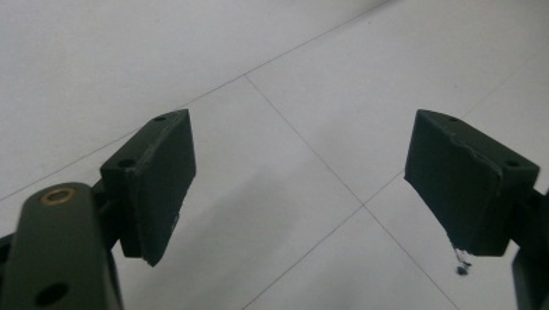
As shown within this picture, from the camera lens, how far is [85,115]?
147 millimetres

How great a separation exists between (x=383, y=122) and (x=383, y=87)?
2.4 cm

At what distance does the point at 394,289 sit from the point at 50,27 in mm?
219

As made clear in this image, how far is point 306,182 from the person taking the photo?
14.1 cm

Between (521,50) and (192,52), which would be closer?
(192,52)

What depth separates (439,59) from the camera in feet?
0.613

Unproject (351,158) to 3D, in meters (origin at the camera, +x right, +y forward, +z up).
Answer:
(0.038, 0.149, -0.002)

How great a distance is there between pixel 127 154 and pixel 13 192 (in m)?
0.088

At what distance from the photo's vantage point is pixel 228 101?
6.22 inches

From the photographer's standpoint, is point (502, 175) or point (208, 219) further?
point (208, 219)

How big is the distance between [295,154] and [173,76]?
7.7cm

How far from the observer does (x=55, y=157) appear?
0.136m

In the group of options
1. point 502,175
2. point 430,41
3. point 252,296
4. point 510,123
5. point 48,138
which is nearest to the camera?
point 502,175

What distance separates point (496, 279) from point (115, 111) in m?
0.191

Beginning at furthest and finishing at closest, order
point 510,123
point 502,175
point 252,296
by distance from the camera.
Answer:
point 510,123 > point 252,296 > point 502,175

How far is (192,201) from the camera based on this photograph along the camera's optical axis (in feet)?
0.432

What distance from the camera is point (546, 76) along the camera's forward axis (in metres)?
0.189

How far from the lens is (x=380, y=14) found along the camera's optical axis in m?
0.201

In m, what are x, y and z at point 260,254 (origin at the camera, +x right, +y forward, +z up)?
(-0.006, 0.124, -0.041)

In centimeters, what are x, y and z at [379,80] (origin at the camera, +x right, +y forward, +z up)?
(6.1, 17.4, 4.3)

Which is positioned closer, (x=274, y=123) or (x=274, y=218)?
(x=274, y=218)

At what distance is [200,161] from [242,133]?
0.081 feet

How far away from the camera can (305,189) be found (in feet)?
0.457
